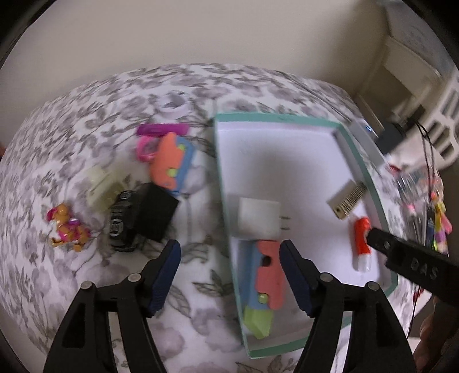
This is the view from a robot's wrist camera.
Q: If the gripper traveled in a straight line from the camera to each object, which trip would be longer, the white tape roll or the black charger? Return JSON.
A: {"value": "the white tape roll"}
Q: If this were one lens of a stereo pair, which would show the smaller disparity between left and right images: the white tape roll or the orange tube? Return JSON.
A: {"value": "the white tape roll"}
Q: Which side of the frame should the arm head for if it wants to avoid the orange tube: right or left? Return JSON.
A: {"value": "left"}
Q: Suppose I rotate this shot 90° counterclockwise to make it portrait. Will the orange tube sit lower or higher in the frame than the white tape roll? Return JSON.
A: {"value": "higher"}
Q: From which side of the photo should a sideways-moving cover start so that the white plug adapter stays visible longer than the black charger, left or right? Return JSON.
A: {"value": "left"}
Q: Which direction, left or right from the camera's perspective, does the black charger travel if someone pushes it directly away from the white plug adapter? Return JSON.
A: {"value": "left"}
